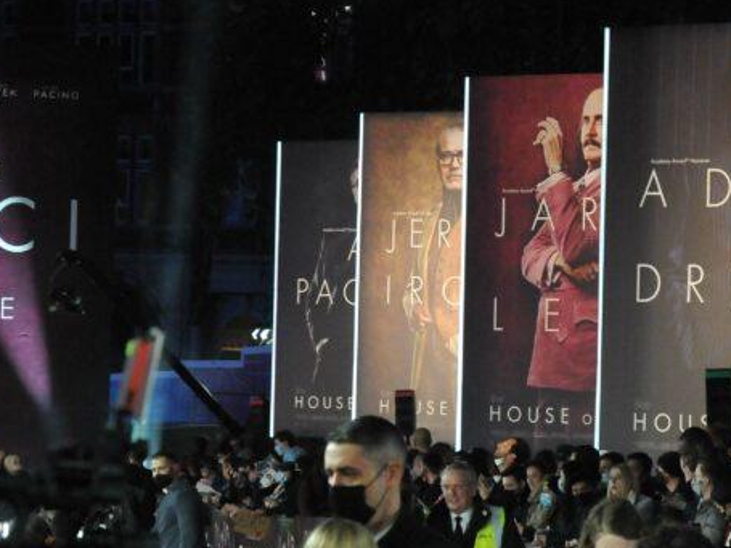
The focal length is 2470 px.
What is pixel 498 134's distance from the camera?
26.1m

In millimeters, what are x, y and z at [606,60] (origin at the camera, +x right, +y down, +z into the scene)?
(2265, -2010, 23133)

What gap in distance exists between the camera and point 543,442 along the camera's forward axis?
25878 mm

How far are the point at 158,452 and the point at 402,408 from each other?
4741mm

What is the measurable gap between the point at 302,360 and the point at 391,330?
8.85 feet

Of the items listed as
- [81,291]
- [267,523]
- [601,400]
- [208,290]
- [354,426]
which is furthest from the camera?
[208,290]

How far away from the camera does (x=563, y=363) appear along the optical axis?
25.8 m

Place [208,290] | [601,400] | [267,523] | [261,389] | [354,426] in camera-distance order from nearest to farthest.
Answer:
[354,426] → [267,523] → [601,400] → [261,389] → [208,290]

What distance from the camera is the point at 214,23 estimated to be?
4748 centimetres

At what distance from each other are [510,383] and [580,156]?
2515 mm

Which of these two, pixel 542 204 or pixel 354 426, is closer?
pixel 354 426

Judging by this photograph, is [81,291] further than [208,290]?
No

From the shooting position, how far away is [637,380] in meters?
22.8

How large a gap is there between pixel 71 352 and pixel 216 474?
2.30m

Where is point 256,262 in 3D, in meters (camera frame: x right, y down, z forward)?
(-3.43, -0.35, 77.90)

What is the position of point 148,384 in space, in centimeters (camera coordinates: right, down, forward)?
(-28, 15, 326)

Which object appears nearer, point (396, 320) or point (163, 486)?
point (163, 486)

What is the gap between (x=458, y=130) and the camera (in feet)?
95.6

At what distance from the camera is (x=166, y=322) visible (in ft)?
249

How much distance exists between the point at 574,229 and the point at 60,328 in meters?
5.74

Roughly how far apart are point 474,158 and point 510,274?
1292 mm

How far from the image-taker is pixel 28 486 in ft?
10.3

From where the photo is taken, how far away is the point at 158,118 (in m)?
77.0
